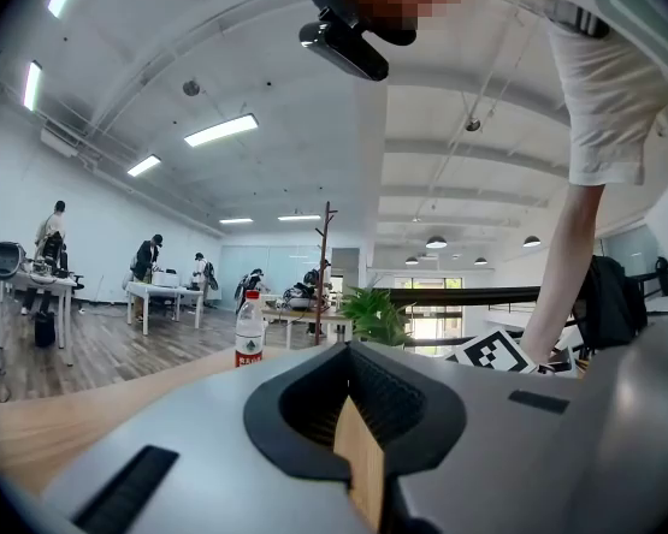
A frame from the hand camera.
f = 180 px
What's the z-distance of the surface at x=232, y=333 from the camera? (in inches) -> Approx. 136.5in
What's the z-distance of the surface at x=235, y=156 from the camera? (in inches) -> Approx. 137.2in
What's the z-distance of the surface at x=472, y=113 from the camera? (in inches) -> Approx. 53.8in
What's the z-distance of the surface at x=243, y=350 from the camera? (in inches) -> Approx. 15.4in
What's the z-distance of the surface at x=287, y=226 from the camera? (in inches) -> Approx. 230.4in
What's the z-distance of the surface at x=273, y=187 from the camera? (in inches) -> Approx. 188.5in
